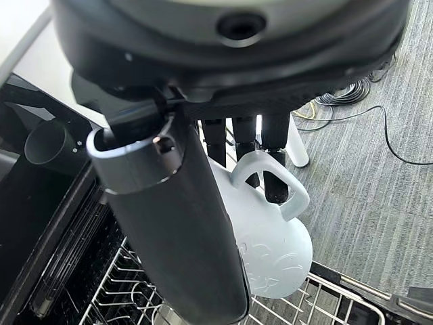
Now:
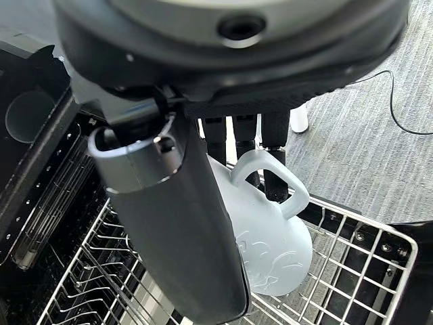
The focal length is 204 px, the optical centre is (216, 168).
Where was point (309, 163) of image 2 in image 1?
[314, 197]
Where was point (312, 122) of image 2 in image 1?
[312, 156]
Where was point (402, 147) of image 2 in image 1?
[405, 178]
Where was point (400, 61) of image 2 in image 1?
[392, 94]
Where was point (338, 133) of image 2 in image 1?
[339, 166]
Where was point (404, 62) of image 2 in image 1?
[397, 94]
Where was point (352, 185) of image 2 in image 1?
[359, 219]
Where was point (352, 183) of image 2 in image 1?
[359, 217]
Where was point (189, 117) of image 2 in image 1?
on the gripper
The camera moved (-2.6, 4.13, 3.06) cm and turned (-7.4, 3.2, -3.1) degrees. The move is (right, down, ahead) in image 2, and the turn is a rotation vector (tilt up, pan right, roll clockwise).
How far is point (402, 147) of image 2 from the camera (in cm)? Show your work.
Same point in image 1: (405, 178)
Lens distortion: small
Corrected for the turn = (405, 178) rotated by (7.4, -3.2, 3.1) degrees = (385, 161)
Parallax in x = 385 - 402 = -17 px
Pixels from centre = 385 - 216 = 169 px
Depth = (focal length · move right - pixels from centre · move ahead) / parallax = (204 · (-2.6) - 169 · 3.06) / (-17) = (-530.4 - 517.14) / (-17) = -1047.54 / (-17) = 61.6 cm
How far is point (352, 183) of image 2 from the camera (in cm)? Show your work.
Same point in image 1: (359, 217)
Lens distortion: small
Corrected for the turn = (359, 217) rotated by (7.4, -3.2, 3.1) degrees = (338, 195)
Parallax in x = 338 - 352 = -14 px
Pixels from centre = 338 - 216 = 122 px
Depth = (focal length · move right - pixels from centre · move ahead) / parallax = (204 · (-2.6) - 122 · 3.06) / (-14) = (-530.4 - 373.32) / (-14) = -903.72 / (-14) = 64.6 cm
